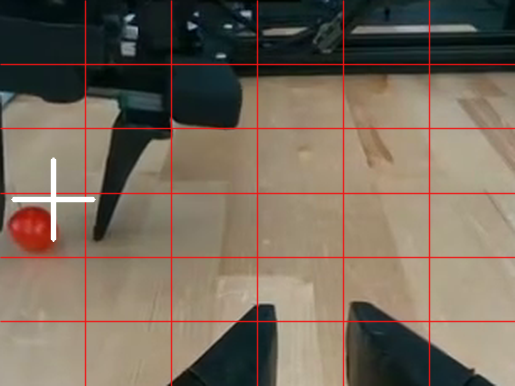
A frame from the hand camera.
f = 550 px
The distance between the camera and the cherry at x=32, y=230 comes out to 29 centimeters.
